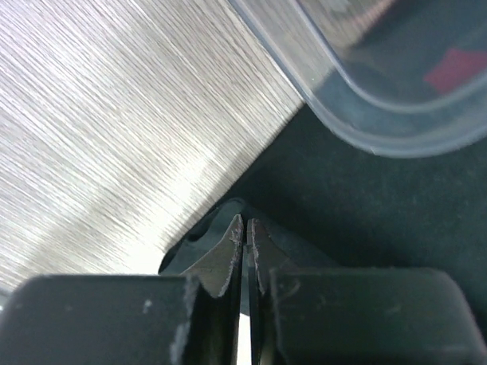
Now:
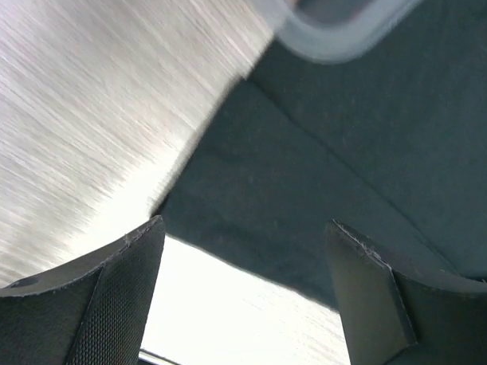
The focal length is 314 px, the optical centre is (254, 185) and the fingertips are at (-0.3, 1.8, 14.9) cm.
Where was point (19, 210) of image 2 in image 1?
[34, 229]
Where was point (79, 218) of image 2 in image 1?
[93, 245]
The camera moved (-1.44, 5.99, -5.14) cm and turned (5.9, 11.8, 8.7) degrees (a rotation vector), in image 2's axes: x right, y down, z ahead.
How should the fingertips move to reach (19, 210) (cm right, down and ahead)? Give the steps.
Same point in image 1: (34, 229)
Lens distortion: small
Without the rotation = (34, 229) rotated by (-5.9, -11.8, -8.7) degrees = (-74, 321)
Disparity in y = 321 - 210 = 111 px
Pixels from centre = 321 - 185 = 136 px
Depth = (focal length * move down - pixels from centre * move ahead) / disparity = (314 * 5.99 - 136 * (-5.14)) / 111 = (1880.86 - (-699.04)) / 111 = 2579.9 / 111 = 23.2 cm
Right of the camera: about -17.6 cm
Down from the camera: about 1.9 cm
From the fingertips = (right, down, depth) - fingertips = (-17.6, 1.9, 23.2) - (-0.3, 1.8, 14.9) = (-17.3, 0.1, 8.3) cm
Would closing now pinch that exact spot? no
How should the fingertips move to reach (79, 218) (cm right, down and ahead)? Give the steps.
Same point in image 1: (93, 245)
Lens distortion: small
Without the rotation = (93, 245) rotated by (-5.9, -11.8, -8.7) degrees = (10, 324)
Disparity in y = 324 - 218 = 106 px
Pixels from centre = 324 - 185 = 139 px
Depth = (focal length * move down - pixels from centre * move ahead) / disparity = (314 * 5.99 - 139 * (-5.14)) / 106 = (1880.86 - (-714.46)) / 106 = 2595.32 / 106 = 24.5 cm
Right of the camera = (x - centre x) * depth / focal length = (79 - 254) * 24.5 / 314 = -13.7 cm
Down from the camera = (y - centre y) * depth / focal length = (218 - 185) * 24.5 / 314 = 2.6 cm
From the fingertips = (right, down, depth) - fingertips = (-13.7, 2.6, 24.5) - (-0.3, 1.8, 14.9) = (-13.4, 0.8, 9.6) cm
Would closing now pinch that exact spot? no
